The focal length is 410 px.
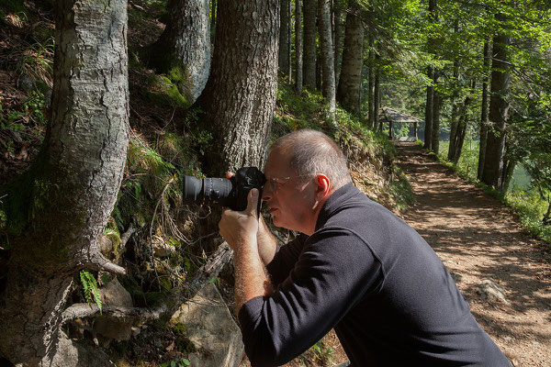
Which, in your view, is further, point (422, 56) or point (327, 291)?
point (422, 56)

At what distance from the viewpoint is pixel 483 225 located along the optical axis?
10.6m

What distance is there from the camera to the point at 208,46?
616 centimetres

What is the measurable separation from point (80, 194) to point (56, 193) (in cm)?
12

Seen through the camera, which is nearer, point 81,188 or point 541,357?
point 81,188

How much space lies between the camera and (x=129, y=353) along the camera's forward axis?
3.16 metres

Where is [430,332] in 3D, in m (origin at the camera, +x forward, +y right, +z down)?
(1.72, 0.65, 0.62)

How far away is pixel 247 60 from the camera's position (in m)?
4.09

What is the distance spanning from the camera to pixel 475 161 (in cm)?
3622

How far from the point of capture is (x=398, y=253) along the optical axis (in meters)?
1.69

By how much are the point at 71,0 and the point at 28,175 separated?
935 millimetres

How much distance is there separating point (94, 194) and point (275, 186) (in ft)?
2.95

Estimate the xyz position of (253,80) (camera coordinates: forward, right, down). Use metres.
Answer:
(4.13, -0.23, -1.04)

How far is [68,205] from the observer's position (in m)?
2.01

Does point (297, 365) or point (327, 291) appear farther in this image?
point (297, 365)

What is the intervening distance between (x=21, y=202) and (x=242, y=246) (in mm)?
1182

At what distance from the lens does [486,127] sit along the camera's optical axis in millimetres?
15070

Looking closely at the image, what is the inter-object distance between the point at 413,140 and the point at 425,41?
799 inches

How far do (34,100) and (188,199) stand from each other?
5.69ft

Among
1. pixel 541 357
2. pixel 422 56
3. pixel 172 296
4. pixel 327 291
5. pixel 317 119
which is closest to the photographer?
pixel 327 291

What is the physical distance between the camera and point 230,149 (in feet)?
14.1

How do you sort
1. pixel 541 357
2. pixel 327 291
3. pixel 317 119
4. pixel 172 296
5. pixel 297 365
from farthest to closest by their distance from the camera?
pixel 317 119, pixel 541 357, pixel 297 365, pixel 172 296, pixel 327 291

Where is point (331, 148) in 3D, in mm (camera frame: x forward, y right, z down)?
(2047, 276, -176)
